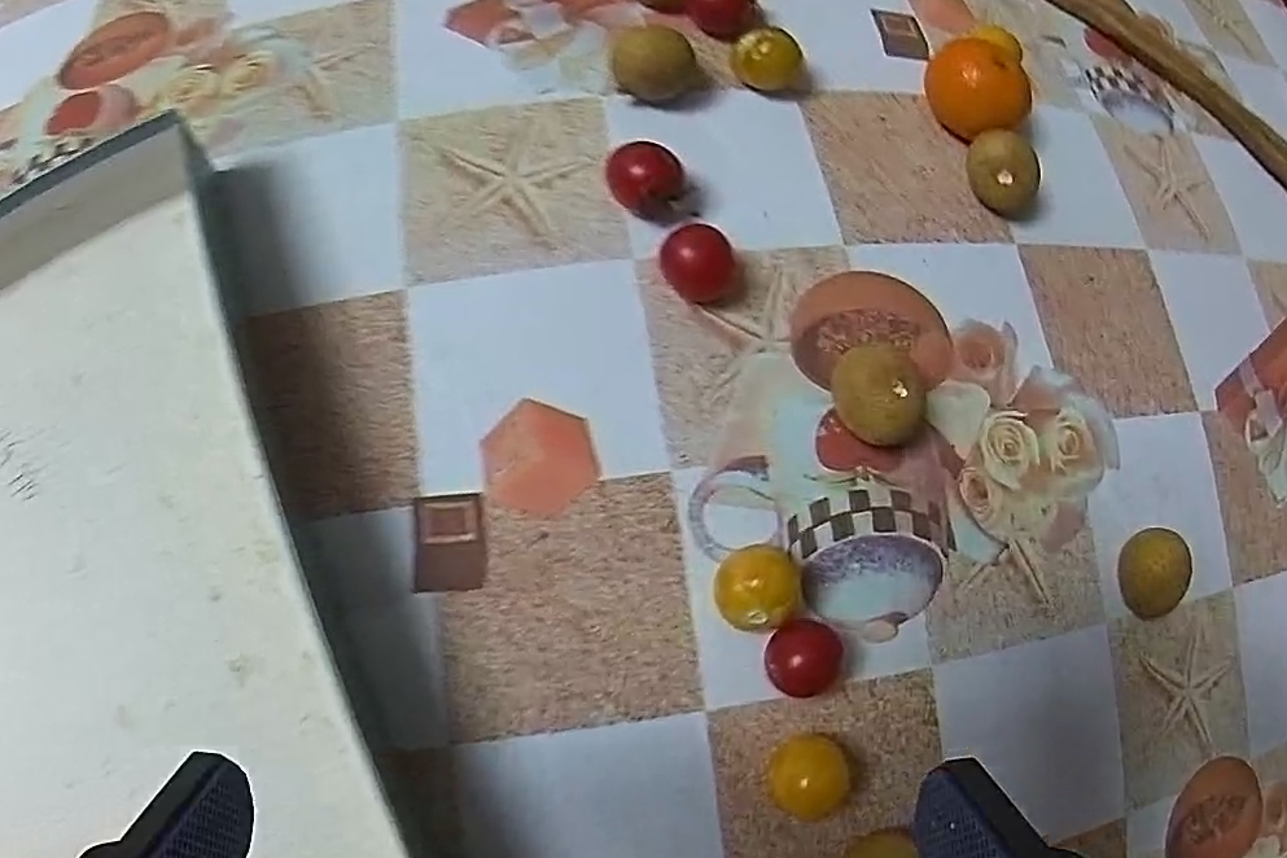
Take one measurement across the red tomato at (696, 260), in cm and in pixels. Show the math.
Actual size ≈ 2.4 cm
Edge pixels: (669, 233), (732, 295)
Size in pixels = sqrt((732 - 669)^2 + (295 - 233)^2) = 88 px
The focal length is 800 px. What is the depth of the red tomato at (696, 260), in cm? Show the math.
Distance = focal length * actual size / size in pixels = 800 * 2.4 / 88 = 21.8 cm
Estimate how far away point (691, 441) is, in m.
0.21
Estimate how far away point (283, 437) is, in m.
0.21
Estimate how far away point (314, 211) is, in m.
0.23
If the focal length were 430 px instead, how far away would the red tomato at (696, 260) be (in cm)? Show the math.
Distance = focal length * actual size / size in pixels = 430 * 2.4 / 88 = 11.7 cm
